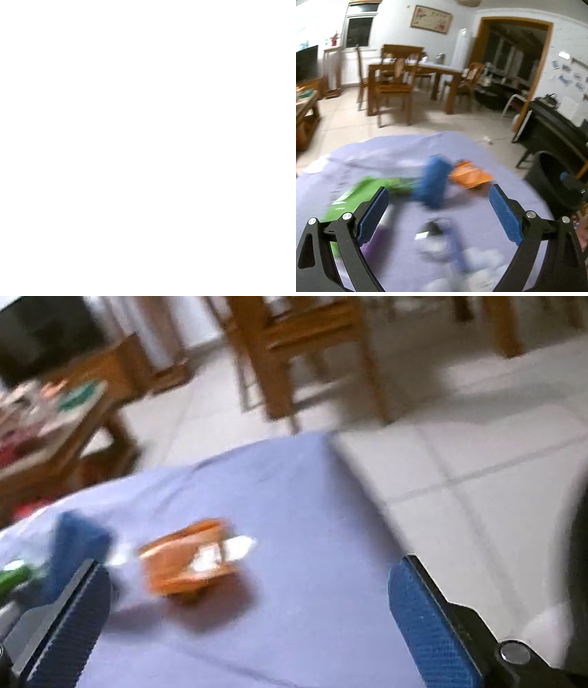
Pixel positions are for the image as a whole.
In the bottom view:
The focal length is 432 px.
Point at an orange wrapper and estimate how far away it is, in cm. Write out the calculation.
Pixel: (191, 554)
Endpoints: (144, 580), (247, 537)
Apparent size = √((247 − 144)² + (580 − 537)²) = 112 px
Actual size ≈ 7.7 cm
Distance = focal length × actual size ÷ apparent size = 432 × 7.7 ÷ 112 = 29.7 cm
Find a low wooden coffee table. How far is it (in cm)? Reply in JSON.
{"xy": [14, 460], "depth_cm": 174.8}
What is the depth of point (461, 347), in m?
2.05
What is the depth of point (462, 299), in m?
2.33
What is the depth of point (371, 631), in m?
0.19
